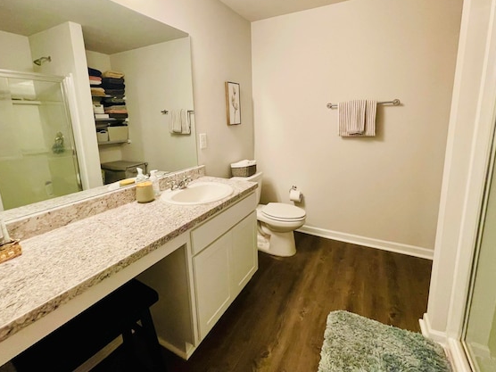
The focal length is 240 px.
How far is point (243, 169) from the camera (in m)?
2.29
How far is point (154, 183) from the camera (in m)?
1.51
